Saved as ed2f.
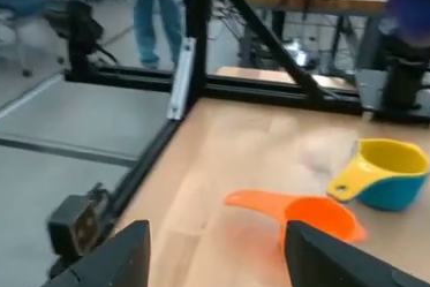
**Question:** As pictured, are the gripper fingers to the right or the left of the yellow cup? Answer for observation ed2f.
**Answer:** left

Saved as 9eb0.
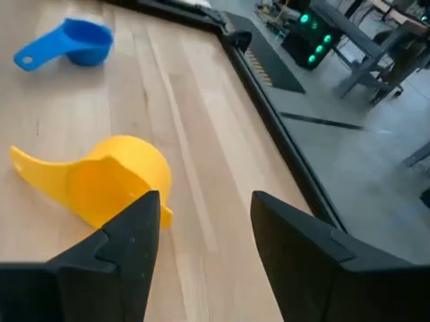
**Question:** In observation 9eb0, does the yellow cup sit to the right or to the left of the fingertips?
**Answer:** left

